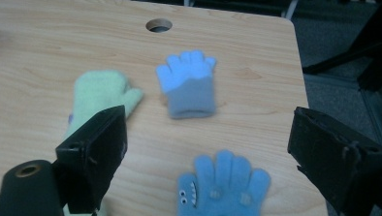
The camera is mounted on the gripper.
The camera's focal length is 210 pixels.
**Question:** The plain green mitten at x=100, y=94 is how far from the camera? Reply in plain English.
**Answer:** From the look of it, the plain green mitten at x=100, y=94 is 253 mm from the camera.

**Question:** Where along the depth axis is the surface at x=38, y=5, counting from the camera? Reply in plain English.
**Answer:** The surface at x=38, y=5 is at a depth of 433 mm.

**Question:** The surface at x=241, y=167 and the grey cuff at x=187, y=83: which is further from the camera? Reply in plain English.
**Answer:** Seen from the camera, of the surface at x=241, y=167 and the grey cuff at x=187, y=83 the further one is the grey cuff at x=187, y=83.

